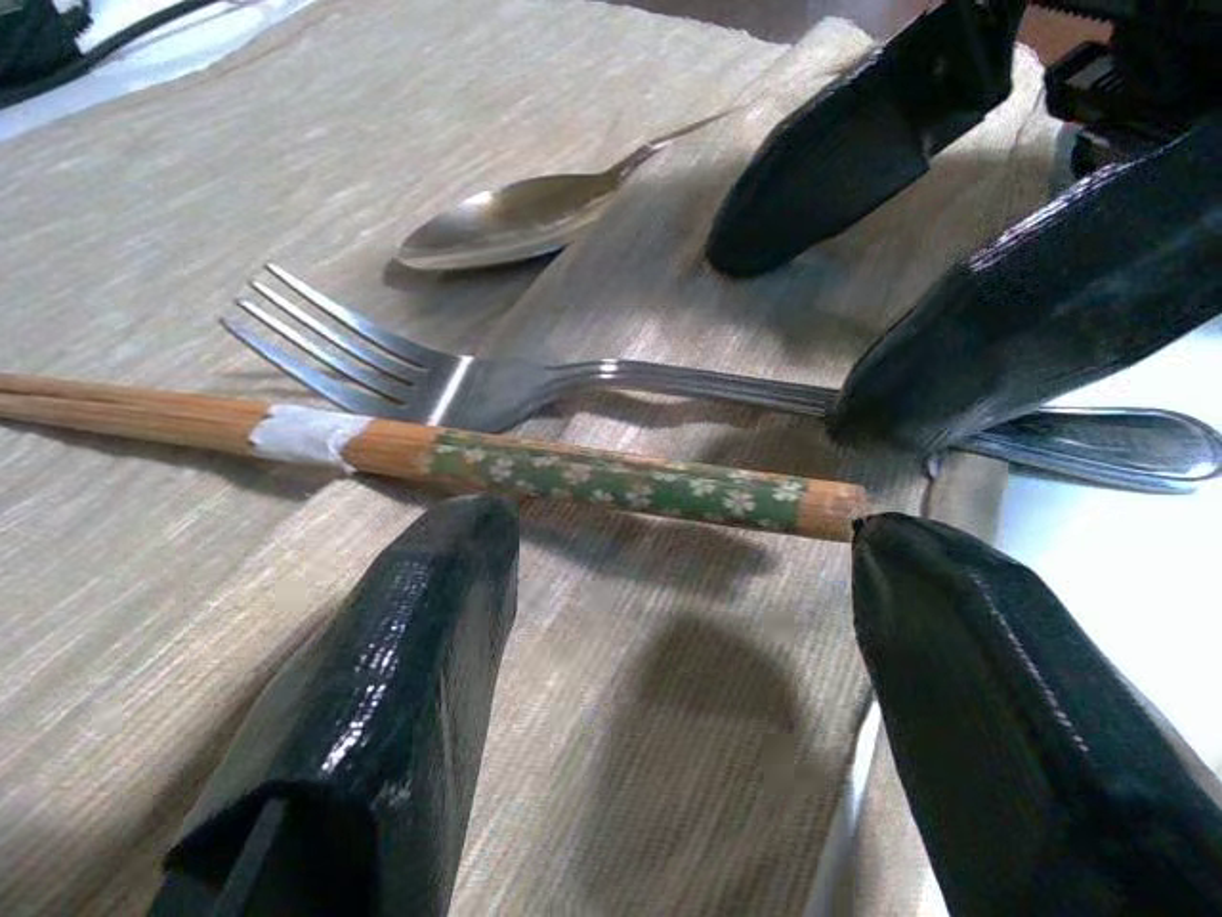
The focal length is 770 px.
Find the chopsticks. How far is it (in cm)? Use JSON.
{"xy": [573, 469], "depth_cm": 12.5}
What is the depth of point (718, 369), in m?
0.164
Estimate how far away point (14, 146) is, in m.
0.303
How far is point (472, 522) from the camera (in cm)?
9.6
